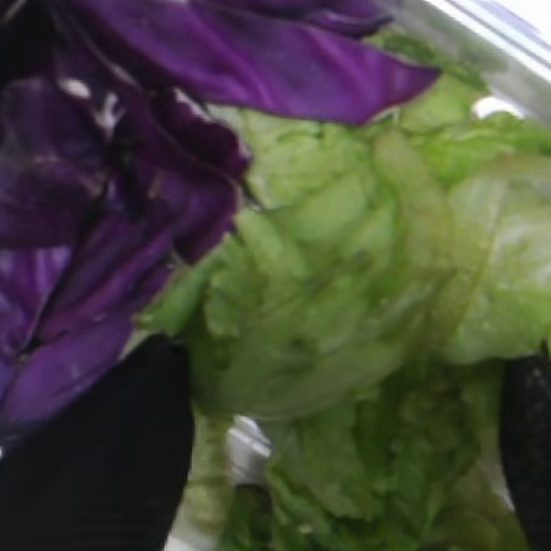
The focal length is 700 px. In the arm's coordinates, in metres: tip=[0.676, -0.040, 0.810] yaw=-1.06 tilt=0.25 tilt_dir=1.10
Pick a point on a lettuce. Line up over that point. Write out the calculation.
Lettuce: pixel (460, 291)
Spot straight below the gripper: (348, 382)
Offset right in the image ≈ 0.019 m
Offset up in the image ≈ 0.019 m
Image right, in the arm's axes = (cos(yaw), sin(yaw)) = (cos(-1.06), sin(-1.06)) = (0.489, -0.872)
Image up, in the arm's axes = (-sin(yaw), cos(yaw)) = (0.872, 0.489)
Move = offset right × image right + offset up × image up = 0.019 × (0.489, -0.872) + 0.019 × (0.872, 0.489) = (0.026, -0.007) m
New position = tip + move = (0.676, -0.040) + (0.026, -0.007) = (0.702, -0.047) m
Distance to move = √(0.026² + (-0.007)²) = 0.027 m
Lined up to begin with (within 0.02 m)? 0.027 ≥ 0.02, so no
